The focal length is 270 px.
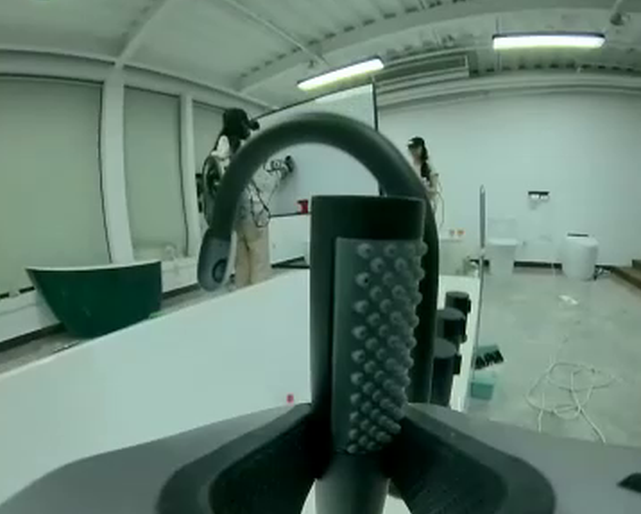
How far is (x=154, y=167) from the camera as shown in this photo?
3.568 metres

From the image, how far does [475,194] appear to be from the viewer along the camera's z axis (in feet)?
13.824

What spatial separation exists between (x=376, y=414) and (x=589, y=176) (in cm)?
566.1

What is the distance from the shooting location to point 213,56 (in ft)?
11.312

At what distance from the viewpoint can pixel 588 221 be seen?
131.31 inches

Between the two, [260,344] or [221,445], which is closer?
[221,445]

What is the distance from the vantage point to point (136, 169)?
132.16 inches

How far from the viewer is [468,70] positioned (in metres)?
3.477

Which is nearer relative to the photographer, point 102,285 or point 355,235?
point 355,235

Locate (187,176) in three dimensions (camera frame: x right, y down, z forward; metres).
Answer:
(-2.041, -1.230, 3.910)

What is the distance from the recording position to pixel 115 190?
10.174ft

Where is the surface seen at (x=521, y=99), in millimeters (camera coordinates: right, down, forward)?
(3359, -2780, 3535)

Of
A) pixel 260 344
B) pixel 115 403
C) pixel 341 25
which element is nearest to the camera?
pixel 115 403

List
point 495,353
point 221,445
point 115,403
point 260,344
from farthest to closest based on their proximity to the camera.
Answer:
1. point 495,353
2. point 260,344
3. point 115,403
4. point 221,445

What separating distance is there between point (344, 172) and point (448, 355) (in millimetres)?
2465

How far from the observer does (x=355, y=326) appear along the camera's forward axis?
0.083 meters

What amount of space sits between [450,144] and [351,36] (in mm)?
2406

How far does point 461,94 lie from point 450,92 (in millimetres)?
254

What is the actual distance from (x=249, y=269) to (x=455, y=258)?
11.038ft

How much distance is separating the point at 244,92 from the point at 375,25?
2420 millimetres

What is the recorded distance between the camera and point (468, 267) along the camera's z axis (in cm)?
401.5

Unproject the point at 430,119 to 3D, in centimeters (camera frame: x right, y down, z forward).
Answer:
(192.4, -251.4, 433.6)

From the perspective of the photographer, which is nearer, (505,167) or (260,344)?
(260,344)
